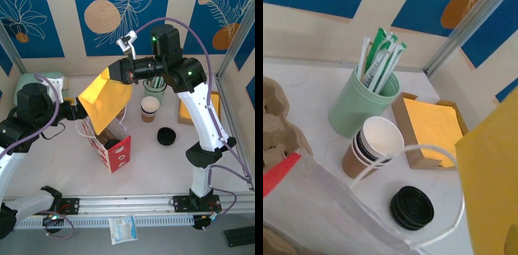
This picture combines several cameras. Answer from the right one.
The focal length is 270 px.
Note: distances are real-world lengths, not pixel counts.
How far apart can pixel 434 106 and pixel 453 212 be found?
12.03 inches

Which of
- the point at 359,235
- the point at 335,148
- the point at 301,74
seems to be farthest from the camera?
the point at 301,74

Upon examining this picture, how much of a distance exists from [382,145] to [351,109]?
0.11 m

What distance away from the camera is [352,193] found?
10.10 inches

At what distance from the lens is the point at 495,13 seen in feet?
2.77

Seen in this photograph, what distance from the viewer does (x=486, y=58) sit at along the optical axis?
0.87m

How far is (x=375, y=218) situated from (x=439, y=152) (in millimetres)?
460

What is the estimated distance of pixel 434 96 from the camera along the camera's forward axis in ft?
3.02

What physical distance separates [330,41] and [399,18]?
204 mm

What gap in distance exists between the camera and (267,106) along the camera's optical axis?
0.51m

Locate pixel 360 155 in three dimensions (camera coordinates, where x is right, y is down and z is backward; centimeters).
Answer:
(-5.6, 5.2, -48.5)

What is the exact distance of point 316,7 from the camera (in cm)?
61.2

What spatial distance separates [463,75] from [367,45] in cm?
50.3

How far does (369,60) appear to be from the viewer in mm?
556

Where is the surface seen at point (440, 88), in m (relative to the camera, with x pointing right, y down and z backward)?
(0.183, -0.142, -1.009)

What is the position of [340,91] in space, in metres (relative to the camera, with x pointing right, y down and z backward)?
(-0.134, -0.095, -0.699)

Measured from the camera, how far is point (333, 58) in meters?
0.77

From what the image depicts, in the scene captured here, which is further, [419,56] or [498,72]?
[419,56]

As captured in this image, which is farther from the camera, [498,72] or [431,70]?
[431,70]

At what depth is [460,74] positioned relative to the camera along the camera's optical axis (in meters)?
0.95

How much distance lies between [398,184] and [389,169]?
0.136ft

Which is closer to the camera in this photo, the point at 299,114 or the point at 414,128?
the point at 299,114

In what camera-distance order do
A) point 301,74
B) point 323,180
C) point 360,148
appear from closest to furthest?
point 323,180 → point 360,148 → point 301,74
